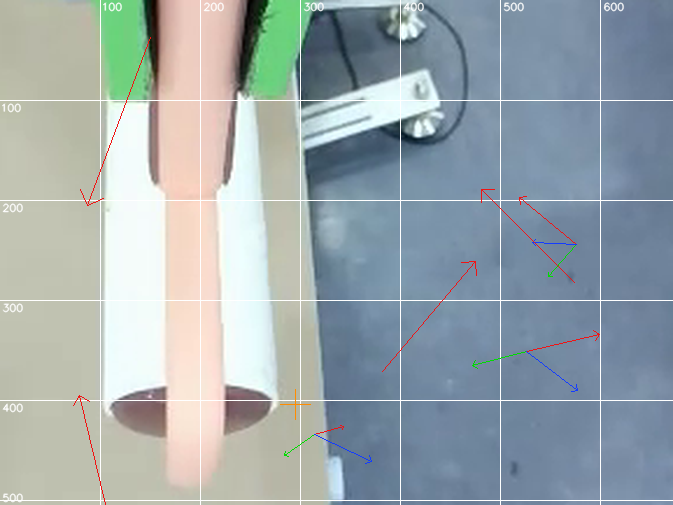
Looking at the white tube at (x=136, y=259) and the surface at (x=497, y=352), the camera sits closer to the white tube at (x=136, y=259).
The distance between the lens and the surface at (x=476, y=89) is 1.3 m.
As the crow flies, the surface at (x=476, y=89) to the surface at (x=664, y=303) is 0.5 m.
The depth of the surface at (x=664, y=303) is 1.3 m.
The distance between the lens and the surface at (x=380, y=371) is 1.3 m.
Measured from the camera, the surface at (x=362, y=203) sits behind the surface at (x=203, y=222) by 1.1 m.
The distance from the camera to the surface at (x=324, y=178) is 1.3 m.
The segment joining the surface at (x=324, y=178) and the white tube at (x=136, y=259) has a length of 1.1 m.
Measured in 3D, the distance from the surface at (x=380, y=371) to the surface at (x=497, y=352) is 0.2 m.
